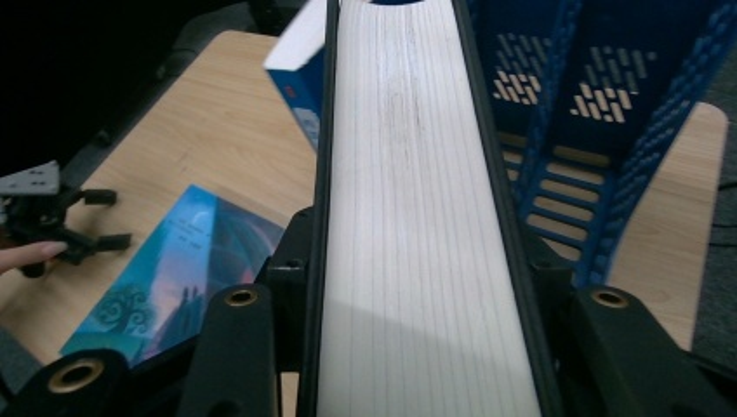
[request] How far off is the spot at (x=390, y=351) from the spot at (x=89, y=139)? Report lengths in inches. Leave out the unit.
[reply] 73.6
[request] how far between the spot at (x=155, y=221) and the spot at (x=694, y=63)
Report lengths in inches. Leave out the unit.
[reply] 23.7
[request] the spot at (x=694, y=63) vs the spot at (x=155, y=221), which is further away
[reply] spot at (x=155, y=221)
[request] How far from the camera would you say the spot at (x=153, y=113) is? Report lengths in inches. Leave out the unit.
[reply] 25.9
